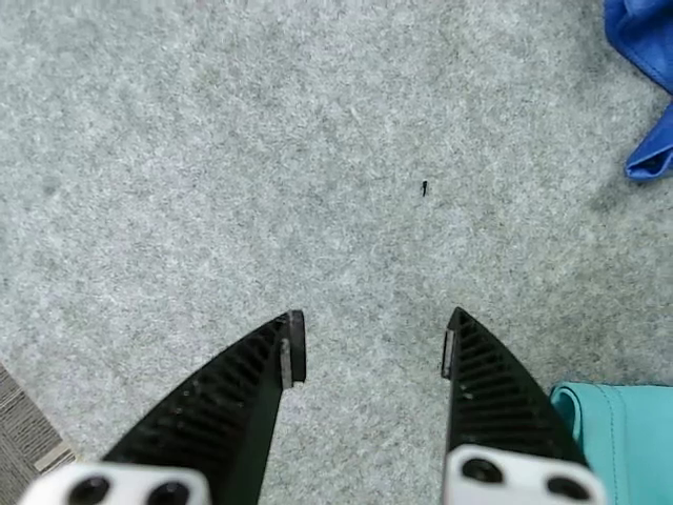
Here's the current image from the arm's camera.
Taking depth into account, the spot at pixel [577, 217] and the blue shirt at pixel [648, 63] are three inches apart.
The camera is separated from the blue shirt at pixel [648, 63] by eight inches.
The distance between the lens and the spot at pixel [577, 217] is nine inches.
The spot at pixel [325, 457] lies at a distance from the spot at pixel [246, 314] of about three inches.
The distance from the camera to the spot at pixel [666, 176] comes out to eight inches.
Measured point to point, the spot at pixel [31, 55] and the spot at pixel [666, 176] are twelve inches apart.
The vector from the spot at pixel [338, 42] to the spot at pixel [534, 110] has a length of four inches.
